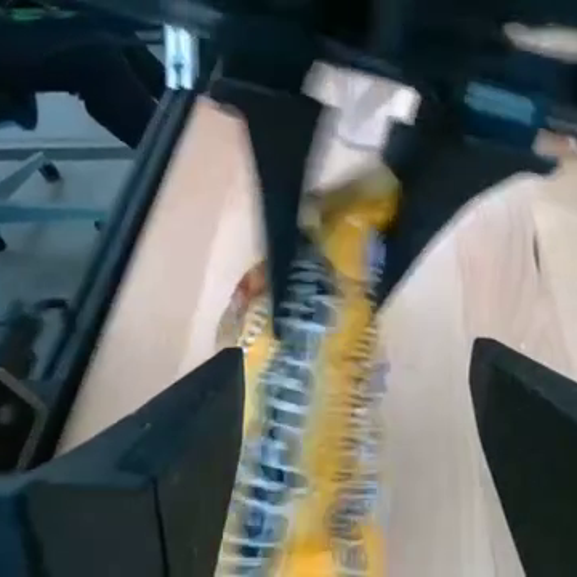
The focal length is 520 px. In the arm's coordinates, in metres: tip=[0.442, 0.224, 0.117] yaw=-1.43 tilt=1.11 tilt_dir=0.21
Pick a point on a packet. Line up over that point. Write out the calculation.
Packet: pixel (324, 369)
Where the gripper would land: (355, 438)
Error right in the image ~ -0.006 m
Error up in the image ~ 0.014 m
Image right, in the arm's axes = (cos(yaw), sin(yaw)) = (cos(-1.43), sin(-1.43)) = (0.140, -0.990)
Image up, in the arm's axes = (-sin(yaw), cos(yaw)) = (0.990, 0.140)
Move = error right * image right + error up * image up = -0.006 * (0.140, -0.990) + 0.014 * (0.990, 0.140) = (0.013, 0.008) m
New position = tip + move = (0.442, 0.224) + (0.013, 0.008) = (0.455, 0.232) m
Length of the move = sqrt(0.013**2 + 0.008**2) = 0.015 m
Lined up to begin with (within 0.02 m)? 0.015 < 0.02, so yes
